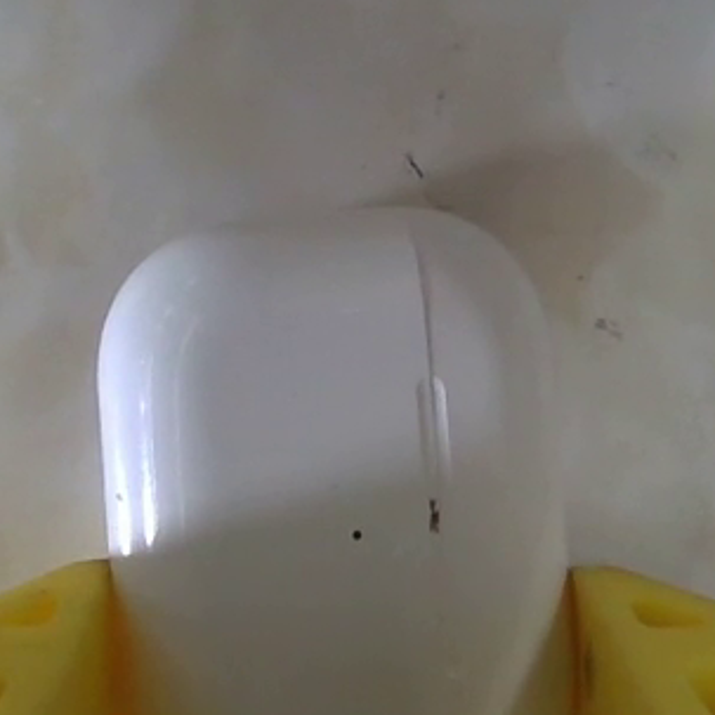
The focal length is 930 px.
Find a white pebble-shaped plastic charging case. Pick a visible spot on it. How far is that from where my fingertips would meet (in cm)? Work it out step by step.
Where the fingertips would meet: pixel (341, 620), depth: about 9.3 cm
White pebble-shaped plastic charging case: pixel (331, 484), depth: about 8.2 cm
Forward = object depth - fingertip depth = 8.2 - 9.3 = -1.1 cm
Right of the fingertips: about -0.1 cm
Down from the fingertips: about -1.6 cm
Distance = sqrt(forward^2 + right^2 + down^2) = sqrt((-1.1)^2 + (-0.1)^2 + (-1.6)^2) = 1.9 cm
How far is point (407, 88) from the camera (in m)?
0.109
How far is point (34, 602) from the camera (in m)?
0.083
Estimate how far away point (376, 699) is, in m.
0.080
